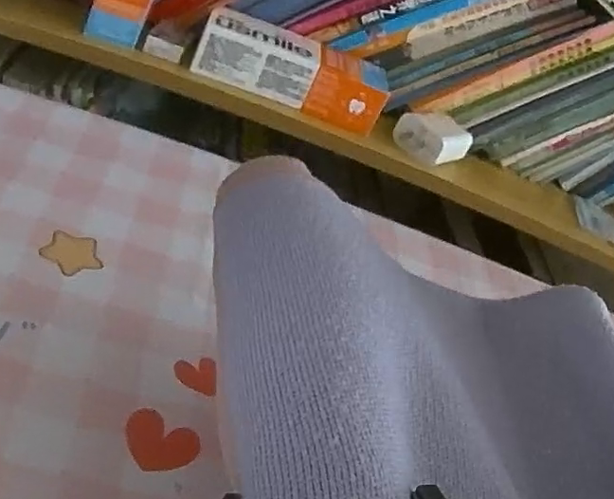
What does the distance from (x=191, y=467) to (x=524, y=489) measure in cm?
16.7

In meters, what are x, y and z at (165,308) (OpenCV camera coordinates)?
(-0.074, 0.030, 0.363)

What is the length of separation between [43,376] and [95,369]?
2.6 cm

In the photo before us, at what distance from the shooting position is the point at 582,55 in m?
0.550

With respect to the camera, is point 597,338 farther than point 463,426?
Yes

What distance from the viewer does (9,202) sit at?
38.0 centimetres

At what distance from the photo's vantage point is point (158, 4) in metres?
0.525

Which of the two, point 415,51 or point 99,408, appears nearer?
point 99,408

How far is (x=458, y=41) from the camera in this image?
558mm

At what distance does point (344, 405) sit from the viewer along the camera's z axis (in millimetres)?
138

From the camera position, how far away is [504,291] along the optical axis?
523 millimetres

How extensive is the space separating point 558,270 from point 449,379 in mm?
579

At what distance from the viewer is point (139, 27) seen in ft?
1.605

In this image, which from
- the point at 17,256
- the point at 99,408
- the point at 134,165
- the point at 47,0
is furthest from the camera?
the point at 47,0

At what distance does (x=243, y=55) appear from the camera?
1.638 feet

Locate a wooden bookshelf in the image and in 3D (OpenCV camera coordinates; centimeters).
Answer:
[543, 212], at (19.7, -3.3, 57.3)

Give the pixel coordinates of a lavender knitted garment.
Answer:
[383, 403]

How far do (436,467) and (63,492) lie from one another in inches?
6.59

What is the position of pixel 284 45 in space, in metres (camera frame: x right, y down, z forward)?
(-0.017, -0.151, 0.510)
